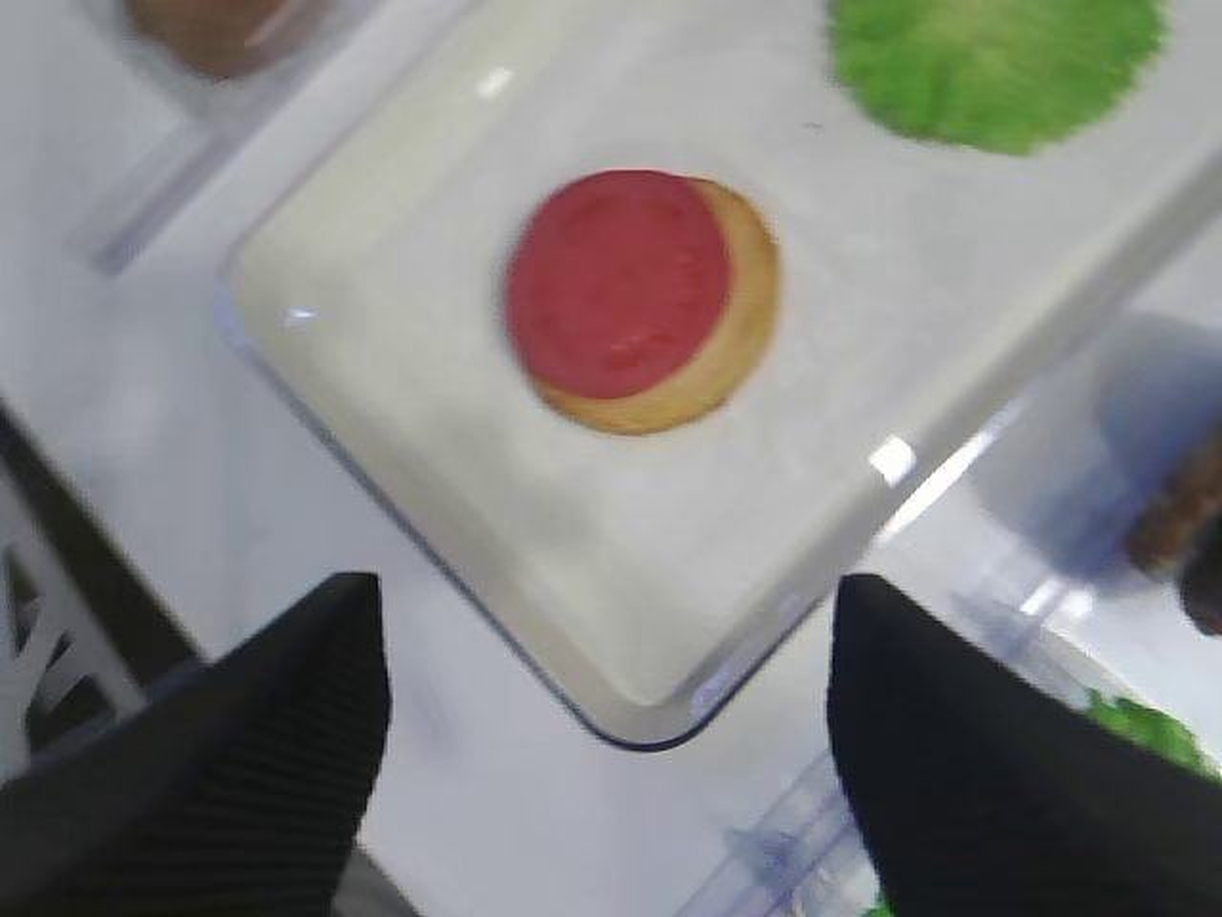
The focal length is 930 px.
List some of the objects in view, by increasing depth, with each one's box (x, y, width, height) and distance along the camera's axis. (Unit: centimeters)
- brown patty: [1125, 428, 97, 149]; 29.2 cm
- clear plastic container: [682, 220, 540, 697]; 31.6 cm
- round tan bun: [533, 178, 248, 258]; 32.5 cm
- red tomato slice: [508, 170, 221, 229]; 33.0 cm
- white tray: [223, 0, 999, 747]; 33.6 cm
- green lettuce leaf: [831, 0, 336, 155]; 33.8 cm
- clear plastic container: [76, 0, 306, 273]; 40.8 cm

